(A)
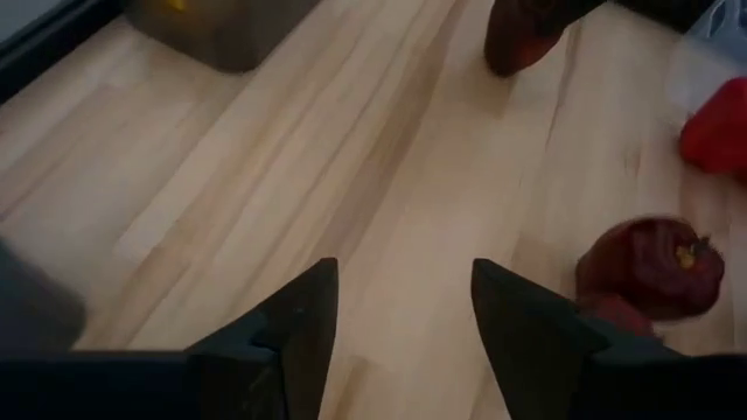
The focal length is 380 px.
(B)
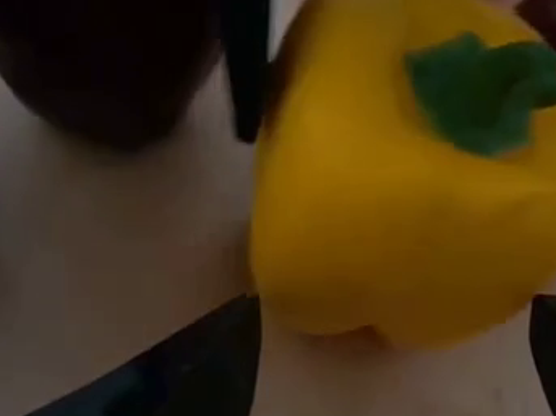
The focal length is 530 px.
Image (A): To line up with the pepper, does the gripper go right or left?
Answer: Right
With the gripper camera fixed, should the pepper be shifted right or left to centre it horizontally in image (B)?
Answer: Left
